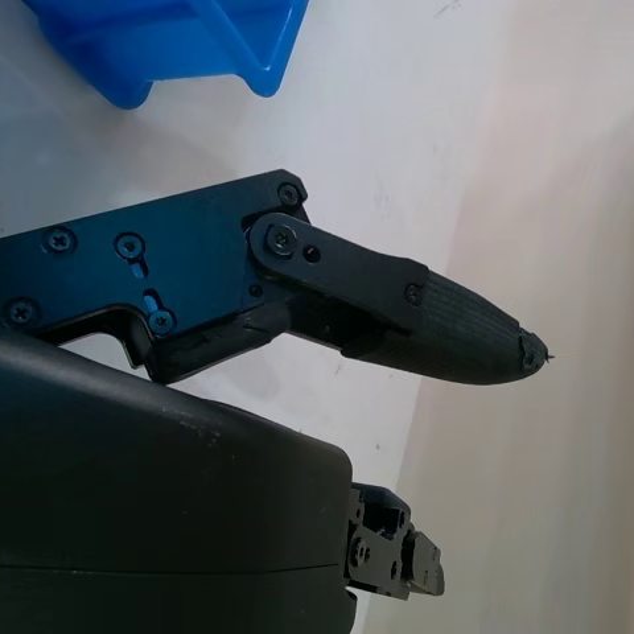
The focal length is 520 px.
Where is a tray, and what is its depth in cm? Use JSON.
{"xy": [168, 40], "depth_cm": 16.6}
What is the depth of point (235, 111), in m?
0.268
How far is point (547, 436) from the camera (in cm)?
62.5
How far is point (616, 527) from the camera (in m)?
0.574
